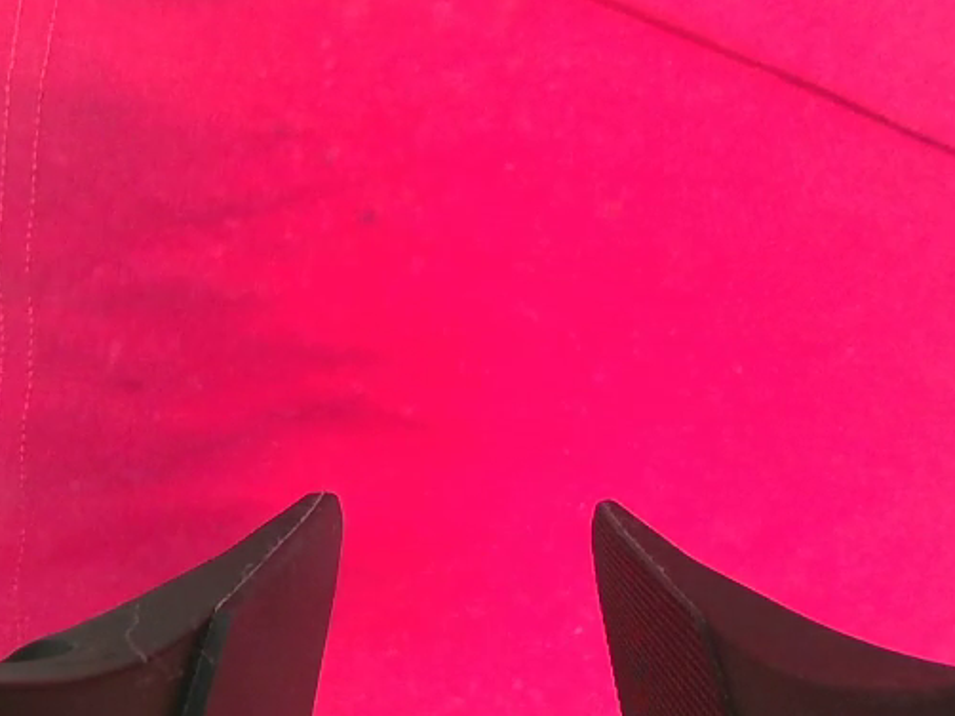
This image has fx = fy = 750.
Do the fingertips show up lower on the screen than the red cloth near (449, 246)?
Yes.
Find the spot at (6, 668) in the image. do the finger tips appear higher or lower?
In the image, the finger tips appear higher than the spot at (6, 668).
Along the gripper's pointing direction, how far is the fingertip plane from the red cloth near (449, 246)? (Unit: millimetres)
About 70 millimetres, forward only.
